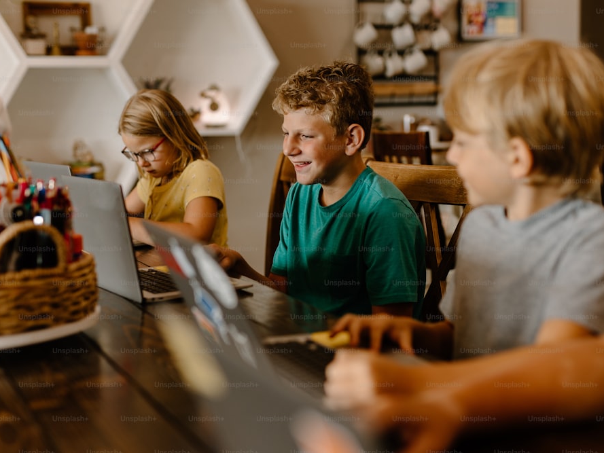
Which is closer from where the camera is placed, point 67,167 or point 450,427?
point 450,427

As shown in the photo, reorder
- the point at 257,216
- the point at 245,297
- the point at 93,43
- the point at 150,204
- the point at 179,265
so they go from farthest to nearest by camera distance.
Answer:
1. the point at 257,216
2. the point at 93,43
3. the point at 150,204
4. the point at 245,297
5. the point at 179,265

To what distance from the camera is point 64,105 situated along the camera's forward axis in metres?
3.21

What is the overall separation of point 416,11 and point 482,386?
137 inches

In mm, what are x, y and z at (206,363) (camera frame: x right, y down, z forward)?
(-115, 165, 840)

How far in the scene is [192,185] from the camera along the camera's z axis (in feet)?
6.48

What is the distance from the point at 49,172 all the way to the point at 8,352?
23.3 inches

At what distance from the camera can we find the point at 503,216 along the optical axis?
923 mm

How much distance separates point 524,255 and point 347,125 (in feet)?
2.54

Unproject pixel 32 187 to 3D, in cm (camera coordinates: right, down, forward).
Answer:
(-37, -5, 97)

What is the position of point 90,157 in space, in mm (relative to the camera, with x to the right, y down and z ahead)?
(-973, -316, 3218)

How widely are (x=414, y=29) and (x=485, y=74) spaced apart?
3153 millimetres

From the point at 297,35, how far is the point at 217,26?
43 cm

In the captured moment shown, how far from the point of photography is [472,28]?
3.92 m

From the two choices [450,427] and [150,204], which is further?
[150,204]

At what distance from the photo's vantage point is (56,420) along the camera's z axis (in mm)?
704

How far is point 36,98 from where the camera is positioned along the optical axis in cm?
314

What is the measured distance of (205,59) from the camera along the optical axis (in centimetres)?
345

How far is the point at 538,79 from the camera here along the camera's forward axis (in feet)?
2.61

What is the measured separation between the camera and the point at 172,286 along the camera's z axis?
124cm

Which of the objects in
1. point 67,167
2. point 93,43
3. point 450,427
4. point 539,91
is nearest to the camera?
point 450,427

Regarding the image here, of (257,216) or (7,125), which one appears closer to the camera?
(7,125)

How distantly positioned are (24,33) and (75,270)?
240 centimetres
